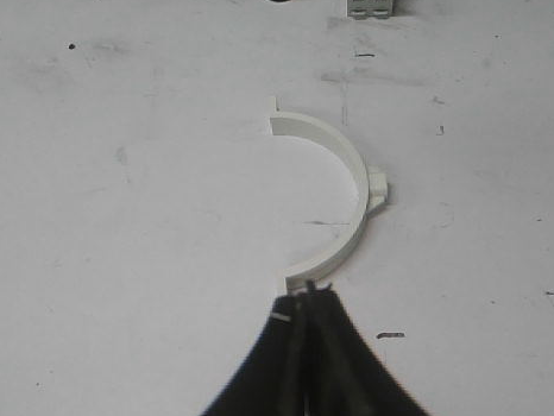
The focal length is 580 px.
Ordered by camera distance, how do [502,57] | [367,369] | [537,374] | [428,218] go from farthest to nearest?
[502,57], [428,218], [537,374], [367,369]

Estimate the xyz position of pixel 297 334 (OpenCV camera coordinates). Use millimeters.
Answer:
(3, 20, 95)

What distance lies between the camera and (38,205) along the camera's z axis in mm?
403

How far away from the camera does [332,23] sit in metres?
0.46

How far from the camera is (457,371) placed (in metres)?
0.32

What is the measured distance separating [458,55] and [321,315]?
14.65 inches

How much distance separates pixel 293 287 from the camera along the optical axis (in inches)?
13.79

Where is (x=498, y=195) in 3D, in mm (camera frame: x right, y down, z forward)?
(140, -8, 367)

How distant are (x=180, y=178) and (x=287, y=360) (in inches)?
12.73

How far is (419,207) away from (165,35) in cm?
24.8

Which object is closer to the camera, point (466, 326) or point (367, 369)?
point (367, 369)

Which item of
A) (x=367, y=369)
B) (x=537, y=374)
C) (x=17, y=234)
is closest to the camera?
(x=367, y=369)

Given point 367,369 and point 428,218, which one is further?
point 428,218

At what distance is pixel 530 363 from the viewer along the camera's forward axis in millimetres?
318

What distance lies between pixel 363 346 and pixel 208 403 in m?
0.26

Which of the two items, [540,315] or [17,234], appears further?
[17,234]

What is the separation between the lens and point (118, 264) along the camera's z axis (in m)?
0.38

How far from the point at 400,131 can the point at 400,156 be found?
21mm

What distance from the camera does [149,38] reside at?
0.47m

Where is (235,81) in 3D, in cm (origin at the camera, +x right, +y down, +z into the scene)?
(-3.1, -9.5, 43.8)

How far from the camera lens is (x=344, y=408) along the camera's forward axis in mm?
75

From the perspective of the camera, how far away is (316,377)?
8.9cm

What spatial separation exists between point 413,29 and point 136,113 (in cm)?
22.0
